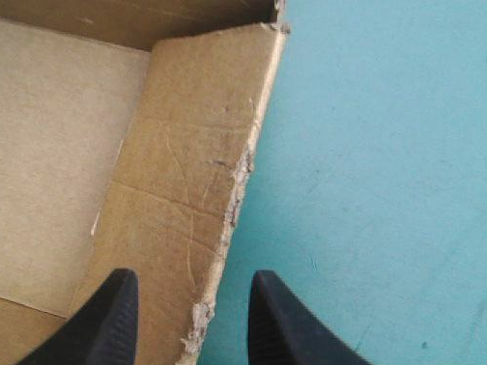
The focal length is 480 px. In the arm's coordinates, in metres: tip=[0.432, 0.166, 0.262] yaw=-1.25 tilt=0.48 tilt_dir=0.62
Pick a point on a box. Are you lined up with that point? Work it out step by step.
Box: pixel (75, 142)
Where the gripper would land: (229, 258)
Error right in the image ~ -0.089 m
Error up in the image ~ 0.066 m
Image right, in the arm's axes = (cos(yaw), sin(yaw)) = (cos(-1.25), sin(-1.25)) = (0.315, -0.949)
Image up, in the arm's axes = (-sin(yaw), cos(yaw)) = (0.949, 0.315)
Move = error right * image right + error up * image up = -0.089 * (0.315, -0.949) + 0.066 * (0.949, 0.315) = (0.035, 0.105) m
New position = tip + move = (0.432, 0.166) + (0.035, 0.105) = (0.467, 0.271) m
Length of the move = sqrt(0.035**2 + 0.105**2) = 0.111 m
Lined up (within 0.02 m)? 0.111 >= 0.02, so no
